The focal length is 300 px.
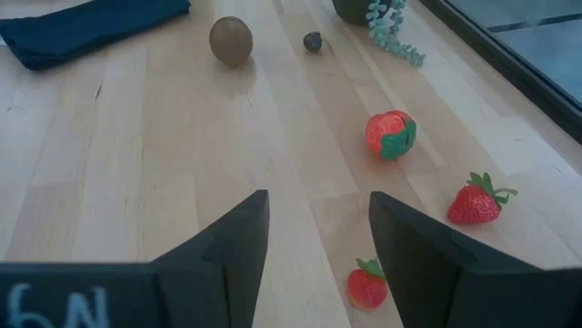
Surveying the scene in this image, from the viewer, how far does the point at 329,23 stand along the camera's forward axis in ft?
1.427

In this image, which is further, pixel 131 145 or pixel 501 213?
pixel 131 145

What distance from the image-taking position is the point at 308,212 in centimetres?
24.4

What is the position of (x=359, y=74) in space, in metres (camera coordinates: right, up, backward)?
(0.084, 0.110, -0.360)

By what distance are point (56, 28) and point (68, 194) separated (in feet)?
0.866

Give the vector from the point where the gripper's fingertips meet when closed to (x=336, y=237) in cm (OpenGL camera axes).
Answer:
(2.6, -3.8, -12.2)

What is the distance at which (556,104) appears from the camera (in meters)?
0.319

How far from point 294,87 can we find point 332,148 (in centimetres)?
9.9

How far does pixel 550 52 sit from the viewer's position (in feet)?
6.181

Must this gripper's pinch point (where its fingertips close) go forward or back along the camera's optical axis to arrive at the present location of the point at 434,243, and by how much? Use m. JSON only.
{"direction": "back", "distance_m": 0.042}

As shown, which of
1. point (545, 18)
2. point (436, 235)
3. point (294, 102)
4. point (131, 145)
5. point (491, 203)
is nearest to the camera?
point (436, 235)

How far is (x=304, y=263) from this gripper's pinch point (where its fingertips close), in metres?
0.122

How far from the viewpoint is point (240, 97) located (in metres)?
0.328

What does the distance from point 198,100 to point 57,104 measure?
15.1cm

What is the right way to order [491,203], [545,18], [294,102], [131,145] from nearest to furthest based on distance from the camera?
[491,203], [131,145], [294,102], [545,18]

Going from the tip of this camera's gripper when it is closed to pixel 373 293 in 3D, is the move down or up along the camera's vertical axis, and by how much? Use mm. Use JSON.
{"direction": "down", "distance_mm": 67}

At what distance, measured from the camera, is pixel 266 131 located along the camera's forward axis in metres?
0.298

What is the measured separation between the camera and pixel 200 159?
0.274 metres

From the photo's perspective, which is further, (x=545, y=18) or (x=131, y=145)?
(x=545, y=18)

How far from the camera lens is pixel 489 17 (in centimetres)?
215.4

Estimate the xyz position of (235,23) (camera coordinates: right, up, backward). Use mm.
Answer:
(-62, 162, -339)

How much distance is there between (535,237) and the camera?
234 millimetres

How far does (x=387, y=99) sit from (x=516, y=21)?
2.553 metres

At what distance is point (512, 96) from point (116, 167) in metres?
0.430

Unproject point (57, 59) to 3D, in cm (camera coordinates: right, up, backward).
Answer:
(-27.9, 12.6, -35.3)

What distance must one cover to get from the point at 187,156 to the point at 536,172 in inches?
12.81

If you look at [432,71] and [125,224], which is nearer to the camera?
[125,224]
